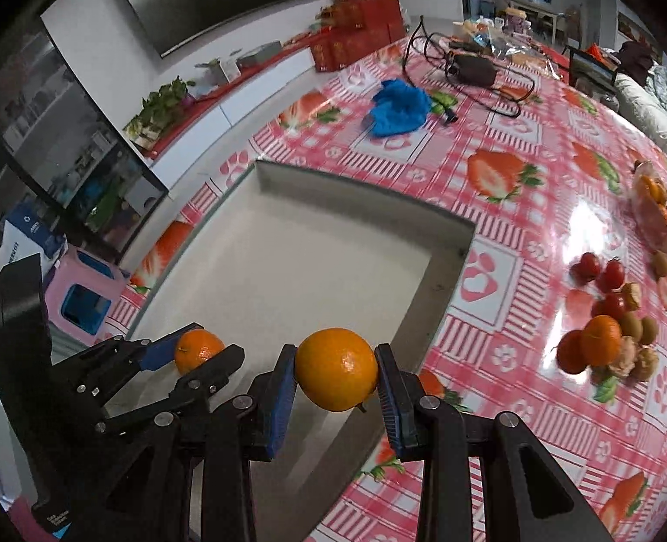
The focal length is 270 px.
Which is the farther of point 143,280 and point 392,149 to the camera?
point 392,149

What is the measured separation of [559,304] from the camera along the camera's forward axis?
14.7cm

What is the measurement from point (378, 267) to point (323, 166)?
0.138 meters

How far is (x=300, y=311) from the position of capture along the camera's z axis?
191mm

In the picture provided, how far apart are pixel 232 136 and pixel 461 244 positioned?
1621mm

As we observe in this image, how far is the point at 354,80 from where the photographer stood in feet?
1.089

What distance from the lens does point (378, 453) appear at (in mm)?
135

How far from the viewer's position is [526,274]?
16.4 centimetres

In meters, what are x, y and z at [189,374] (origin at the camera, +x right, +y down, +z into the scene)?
(-0.082, 0.058, 0.128)

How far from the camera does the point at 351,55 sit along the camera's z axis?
1.552m

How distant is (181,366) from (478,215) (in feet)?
0.833

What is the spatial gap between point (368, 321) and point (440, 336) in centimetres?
5.0

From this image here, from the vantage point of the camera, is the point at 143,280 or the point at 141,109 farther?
the point at 141,109

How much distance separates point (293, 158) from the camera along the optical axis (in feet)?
0.928

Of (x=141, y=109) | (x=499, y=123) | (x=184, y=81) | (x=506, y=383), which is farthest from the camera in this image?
(x=184, y=81)

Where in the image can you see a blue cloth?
[399, 108]

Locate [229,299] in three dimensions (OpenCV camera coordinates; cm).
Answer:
(-8.7, 2.3, 21.0)

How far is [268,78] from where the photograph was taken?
4.667ft
